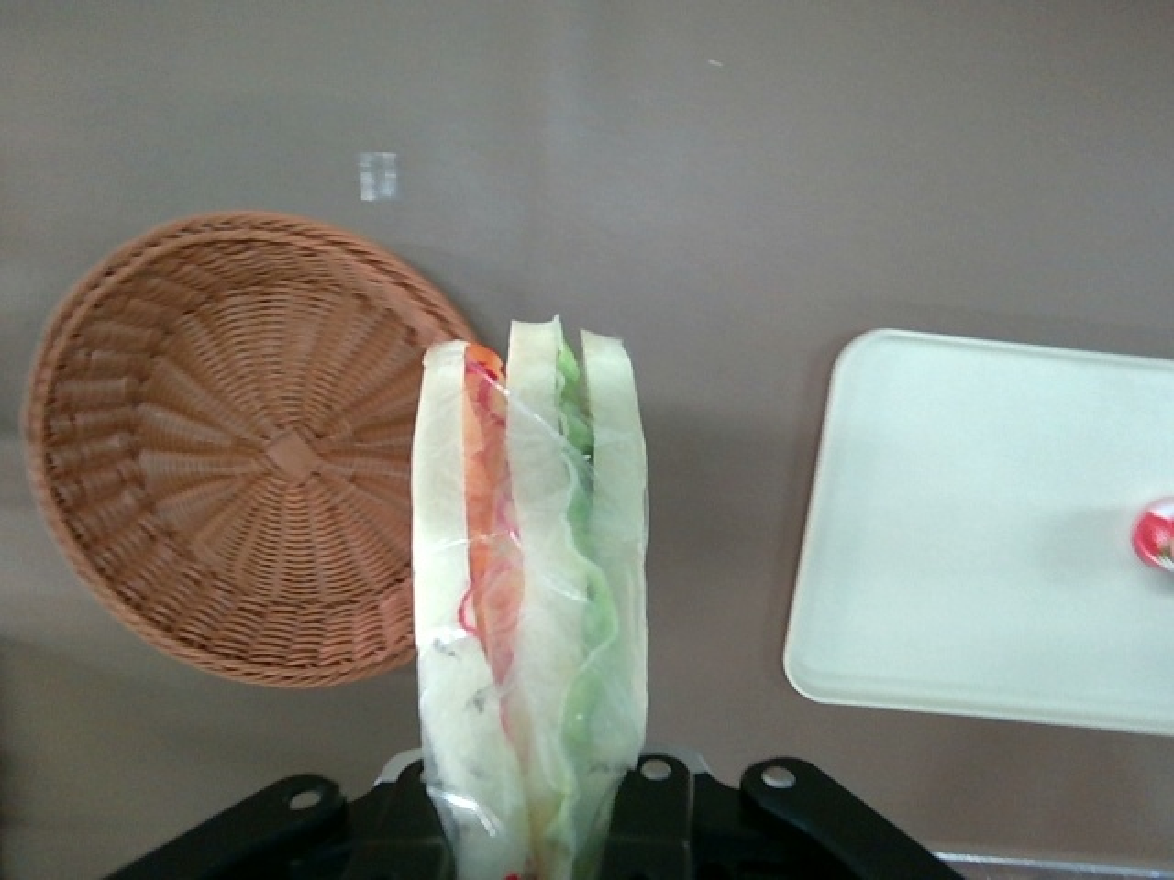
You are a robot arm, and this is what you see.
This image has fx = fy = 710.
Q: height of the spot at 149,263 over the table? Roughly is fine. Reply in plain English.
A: It's 5 cm up.
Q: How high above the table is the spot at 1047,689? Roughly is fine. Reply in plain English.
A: It's 0 cm up.
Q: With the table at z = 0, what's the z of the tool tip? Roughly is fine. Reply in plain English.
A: The drop is 32 cm.
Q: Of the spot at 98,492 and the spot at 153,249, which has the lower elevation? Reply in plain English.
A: It's the spot at 98,492.
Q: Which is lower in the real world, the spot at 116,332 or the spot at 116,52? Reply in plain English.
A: The spot at 116,52 is lower.
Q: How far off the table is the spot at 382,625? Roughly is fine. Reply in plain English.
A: Its height is 4 cm.
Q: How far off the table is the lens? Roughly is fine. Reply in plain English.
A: It's 47 cm up.
